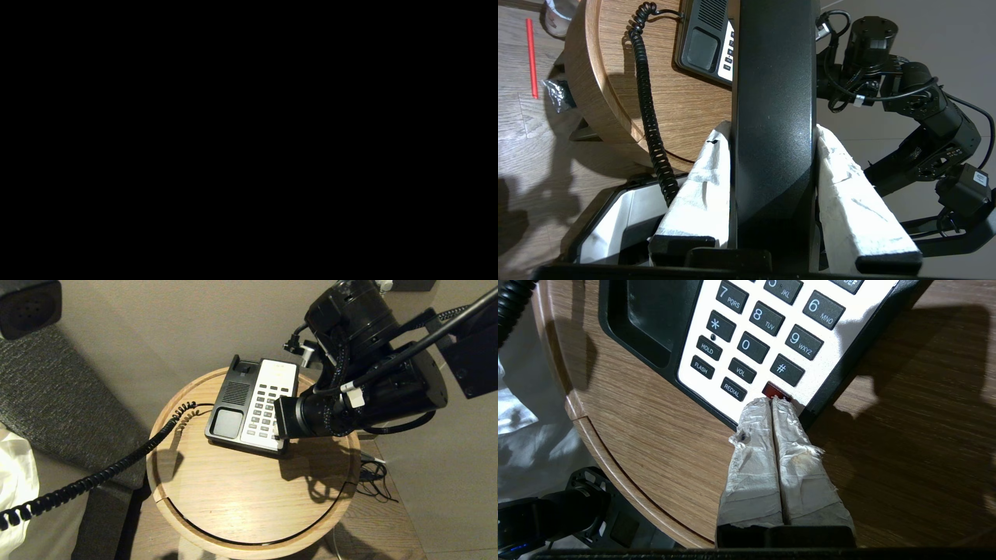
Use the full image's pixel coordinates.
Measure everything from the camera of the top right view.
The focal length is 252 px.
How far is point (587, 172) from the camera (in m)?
0.842
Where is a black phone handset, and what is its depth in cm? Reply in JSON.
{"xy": [774, 116], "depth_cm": 9.4}
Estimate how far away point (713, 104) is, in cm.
45.7
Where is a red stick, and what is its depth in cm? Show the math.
Pixel: (532, 59)
Edges: (528, 18), (535, 98)
Span in the image = √((535 − 528)² + (98 − 18)²) = 80 px
Actual span ≈ 24.2 cm
Depth = focal length × actual span ÷ span in the image = 252 × 24.2 ÷ 80 = 76.2 cm
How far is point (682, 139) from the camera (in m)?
0.413
